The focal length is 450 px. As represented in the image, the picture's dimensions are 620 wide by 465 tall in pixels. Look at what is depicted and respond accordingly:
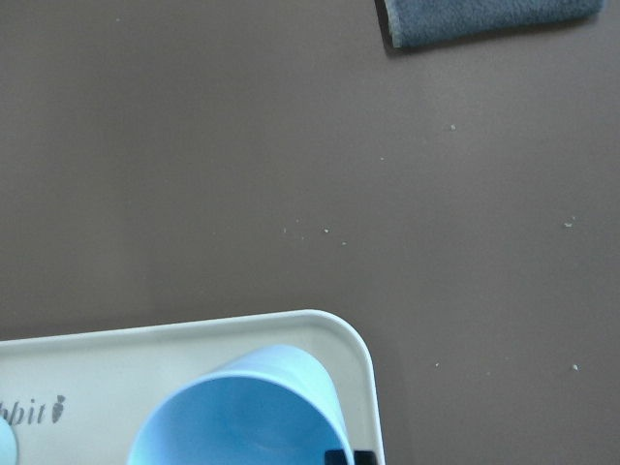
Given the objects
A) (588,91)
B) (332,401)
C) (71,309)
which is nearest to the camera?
(332,401)

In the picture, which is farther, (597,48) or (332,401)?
(597,48)

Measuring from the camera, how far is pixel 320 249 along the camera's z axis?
0.875ft

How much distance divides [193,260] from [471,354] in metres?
0.172

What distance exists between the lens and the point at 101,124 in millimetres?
296

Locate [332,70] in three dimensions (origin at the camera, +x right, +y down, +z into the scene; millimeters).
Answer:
(13, -100, 278)

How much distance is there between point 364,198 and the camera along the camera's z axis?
266 millimetres

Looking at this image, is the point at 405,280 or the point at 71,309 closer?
the point at 405,280

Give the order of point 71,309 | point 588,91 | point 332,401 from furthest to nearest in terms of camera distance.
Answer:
point 71,309
point 588,91
point 332,401

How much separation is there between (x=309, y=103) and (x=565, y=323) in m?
0.193

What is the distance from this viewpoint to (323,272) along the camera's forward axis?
0.265m

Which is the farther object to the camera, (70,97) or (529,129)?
(70,97)

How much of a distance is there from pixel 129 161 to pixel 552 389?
0.285m

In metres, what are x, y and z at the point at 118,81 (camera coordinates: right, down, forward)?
(-0.128, -0.099, 0.298)

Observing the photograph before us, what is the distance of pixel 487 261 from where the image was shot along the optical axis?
25.3 cm

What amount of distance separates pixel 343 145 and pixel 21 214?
0.217 meters

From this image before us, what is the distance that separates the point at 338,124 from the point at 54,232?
19.6 cm

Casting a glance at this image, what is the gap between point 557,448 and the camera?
0.778 ft

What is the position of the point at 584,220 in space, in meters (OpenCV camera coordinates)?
(0.152, -0.006, 0.248)

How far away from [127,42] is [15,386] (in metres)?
0.234

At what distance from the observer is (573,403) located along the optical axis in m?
0.239

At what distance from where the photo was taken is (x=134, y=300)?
0.279 m

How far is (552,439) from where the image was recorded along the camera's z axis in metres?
0.238
